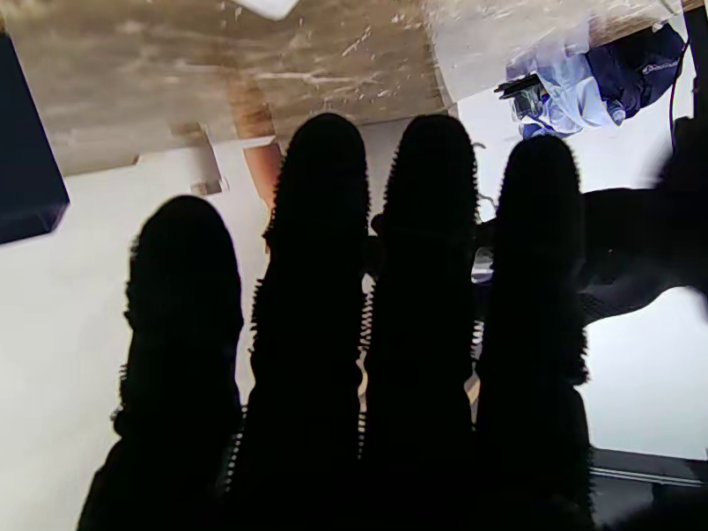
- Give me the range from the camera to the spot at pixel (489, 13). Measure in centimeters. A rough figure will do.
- 37 cm
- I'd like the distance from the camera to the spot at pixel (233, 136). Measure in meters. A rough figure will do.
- 0.59 m
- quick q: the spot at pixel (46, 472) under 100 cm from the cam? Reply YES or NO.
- YES
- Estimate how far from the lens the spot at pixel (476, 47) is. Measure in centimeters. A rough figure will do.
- 47 cm
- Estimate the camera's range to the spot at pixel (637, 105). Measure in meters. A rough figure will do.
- 1.05 m
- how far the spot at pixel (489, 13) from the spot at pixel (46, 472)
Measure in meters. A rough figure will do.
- 0.63 m
